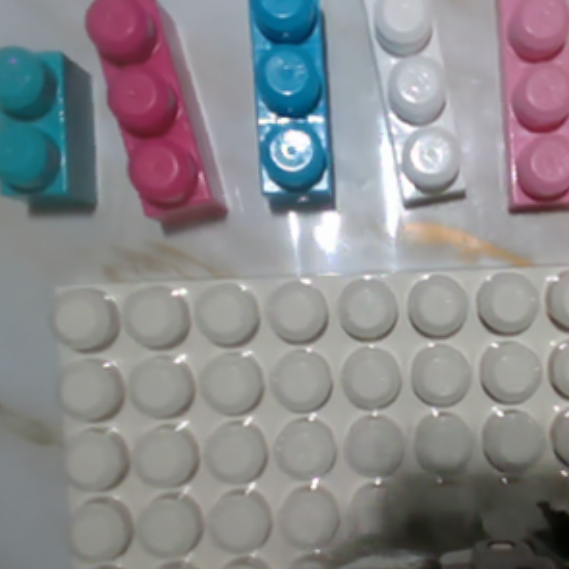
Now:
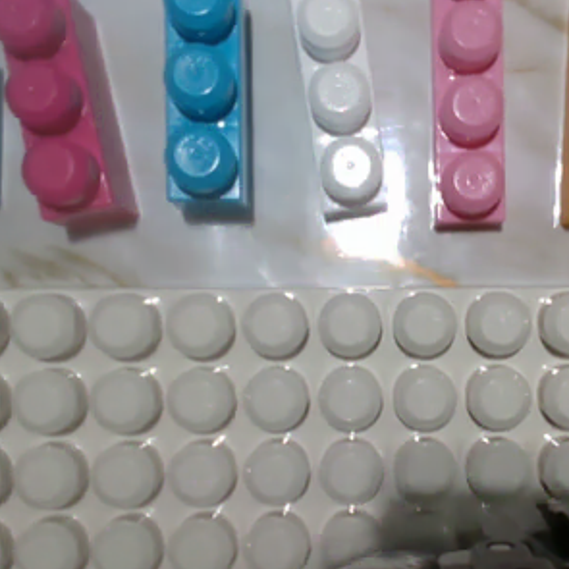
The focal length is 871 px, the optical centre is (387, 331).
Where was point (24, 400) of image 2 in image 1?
[138, 386]
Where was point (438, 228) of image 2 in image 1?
[512, 210]
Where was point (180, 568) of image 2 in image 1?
[289, 537]
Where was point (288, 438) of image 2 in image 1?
[377, 415]
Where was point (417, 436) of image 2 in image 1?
[500, 410]
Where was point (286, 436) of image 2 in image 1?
[375, 413]
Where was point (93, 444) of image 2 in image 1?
[202, 425]
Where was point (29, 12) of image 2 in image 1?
[125, 20]
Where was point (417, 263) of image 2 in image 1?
[492, 244]
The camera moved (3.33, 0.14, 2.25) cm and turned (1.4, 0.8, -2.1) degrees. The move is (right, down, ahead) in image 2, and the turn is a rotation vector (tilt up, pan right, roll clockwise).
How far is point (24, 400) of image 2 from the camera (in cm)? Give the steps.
In image 1: (138, 386)
Lens distortion: small
Without the rotation = (138, 386) rotated by (-1.4, -0.8, 2.1) degrees = (122, 398)
Disparity in x = 122 - 24 = 98 px
Pixels from centre = 122 - 387 = -265 px
Depth = (focal length * move right - pixels from centre * move ahead) / disparity = (871 * 3.33 - (-265) * 2.25) / 98 = (2900.43 - (-596.25)) / 98 = 3496.68 / 98 = 35.7 cm
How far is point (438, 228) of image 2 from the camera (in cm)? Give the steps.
In image 1: (512, 210)
Lens distortion: small
Without the rotation = (512, 210) rotated by (-1.4, -0.8, 2.1) degrees = (503, 236)
Disparity in x = 503 - 438 = 65 px
Pixels from centre = 503 - 387 = 116 px
Depth = (focal length * move right - pixels from centre * move ahead) / disparity = (871 * 3.33 - 116 * 2.25) / 65 = (2900.43 - 261) / 65 = 2639.43 / 65 = 40.6 cm
